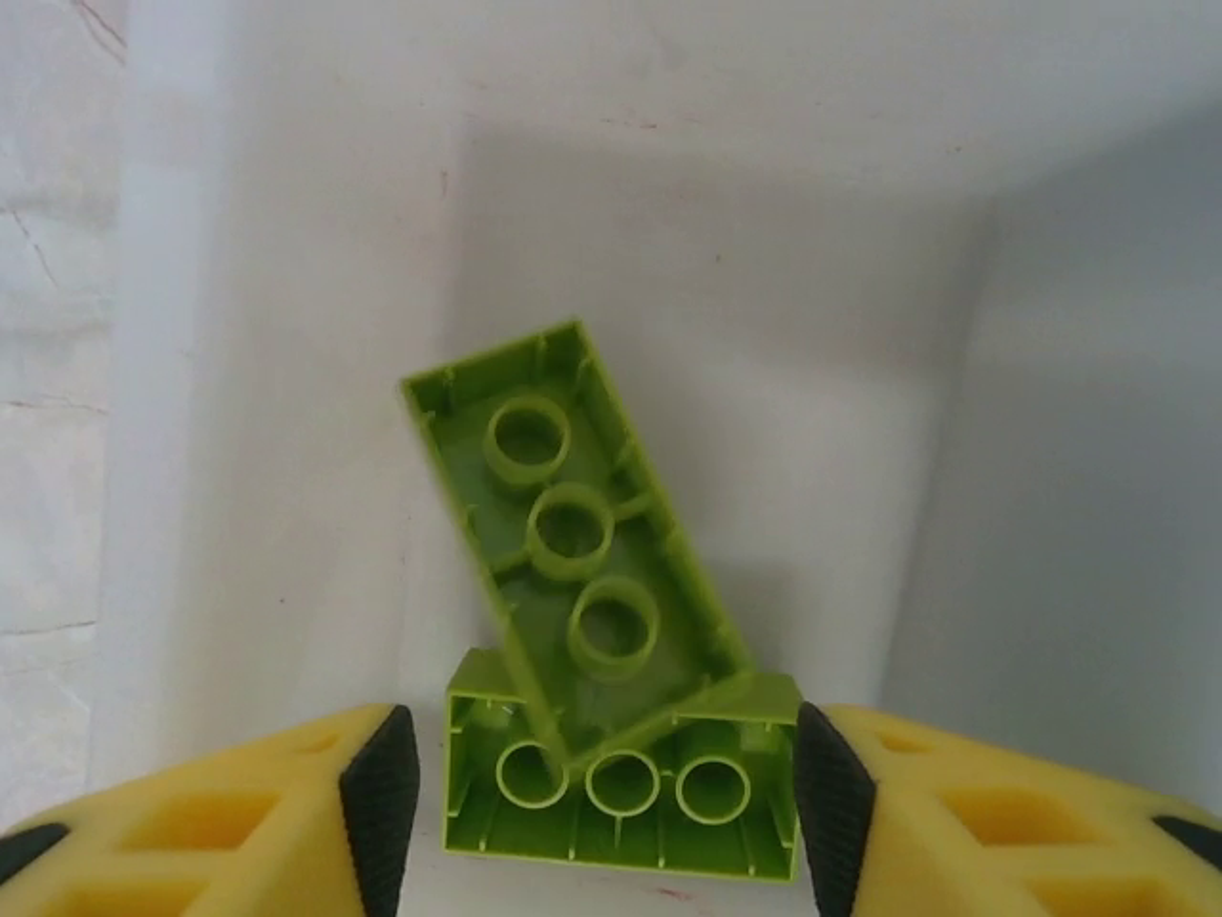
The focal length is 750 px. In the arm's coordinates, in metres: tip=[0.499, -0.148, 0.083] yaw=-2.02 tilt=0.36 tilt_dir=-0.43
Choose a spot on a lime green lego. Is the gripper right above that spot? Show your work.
Lime green lego: at (617, 631)
Where the gripper would land: (606, 664)
Gap right in the image ≈ 0.002 m
Gap up in the image ≈ 0.003 m
Image right, in the arm's axes = (cos(yaw), sin(yaw)) = (cos(-2.02), sin(-2.02)) = (-0.434, -0.901)
Image up, in the arm's axes = (-sin(yaw), cos(yaw)) = (0.901, -0.434)
Move = gap right × image right + gap up × image up = 0.002 × (-0.434, -0.901) + 0.003 × (0.901, -0.434) = (0.002, -0.003) m
Target = tip + move = (0.499, -0.148) + (0.002, -0.003) = (0.501, -0.151) m
Length of the move = √(0.002² + (-0.003)²) = 0.004 m
Lined up (within 0.02 m)? 0.004 < 0.02, so yes
